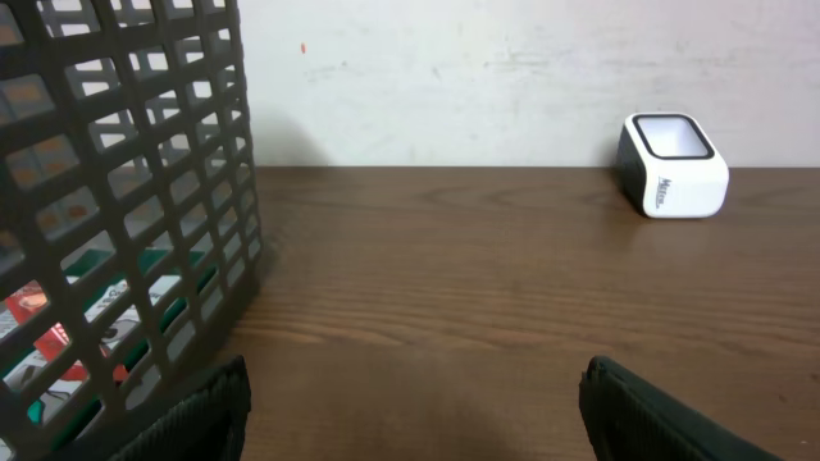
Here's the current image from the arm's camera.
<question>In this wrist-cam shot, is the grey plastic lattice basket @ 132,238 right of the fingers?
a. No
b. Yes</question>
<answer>a. No</answer>
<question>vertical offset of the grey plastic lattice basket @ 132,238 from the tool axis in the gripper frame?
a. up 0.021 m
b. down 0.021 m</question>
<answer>b. down 0.021 m</answer>
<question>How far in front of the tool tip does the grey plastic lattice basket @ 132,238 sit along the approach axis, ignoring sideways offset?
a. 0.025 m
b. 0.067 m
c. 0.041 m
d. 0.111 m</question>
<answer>d. 0.111 m</answer>
